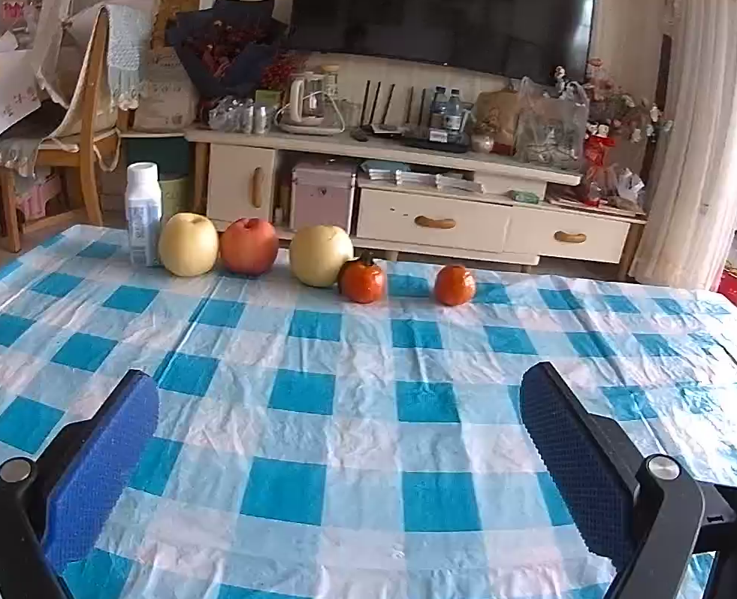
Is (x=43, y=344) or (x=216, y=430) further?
(x=43, y=344)

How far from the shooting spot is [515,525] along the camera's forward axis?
292mm

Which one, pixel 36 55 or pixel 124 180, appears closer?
pixel 36 55

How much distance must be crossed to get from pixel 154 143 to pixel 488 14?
1.402 metres

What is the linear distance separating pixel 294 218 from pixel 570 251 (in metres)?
1.063

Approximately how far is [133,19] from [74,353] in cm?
144.0

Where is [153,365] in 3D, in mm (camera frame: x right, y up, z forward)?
(-200, -67, 397)

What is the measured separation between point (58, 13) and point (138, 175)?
3.653 feet

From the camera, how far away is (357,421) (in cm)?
37.9

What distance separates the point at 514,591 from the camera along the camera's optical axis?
243mm

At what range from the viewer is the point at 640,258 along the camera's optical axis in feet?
5.476

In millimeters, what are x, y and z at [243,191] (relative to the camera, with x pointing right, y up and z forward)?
(-445, 382, 1568)

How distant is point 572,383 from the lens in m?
0.448

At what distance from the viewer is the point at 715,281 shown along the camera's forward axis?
5.100 feet

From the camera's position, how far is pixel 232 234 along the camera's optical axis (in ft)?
1.834

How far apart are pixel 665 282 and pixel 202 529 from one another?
186.8 centimetres

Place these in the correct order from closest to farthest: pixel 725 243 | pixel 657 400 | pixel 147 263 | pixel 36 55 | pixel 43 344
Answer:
pixel 43 344
pixel 657 400
pixel 147 263
pixel 36 55
pixel 725 243

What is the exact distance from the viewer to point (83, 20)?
4.034ft

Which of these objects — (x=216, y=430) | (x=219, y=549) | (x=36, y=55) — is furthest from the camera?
(x=36, y=55)

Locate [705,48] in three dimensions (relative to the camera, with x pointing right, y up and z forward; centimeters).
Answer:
(130.0, 87.6, 118.7)

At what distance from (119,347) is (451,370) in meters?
0.332

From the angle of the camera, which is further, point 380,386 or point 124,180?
point 124,180

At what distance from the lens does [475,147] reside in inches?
63.45
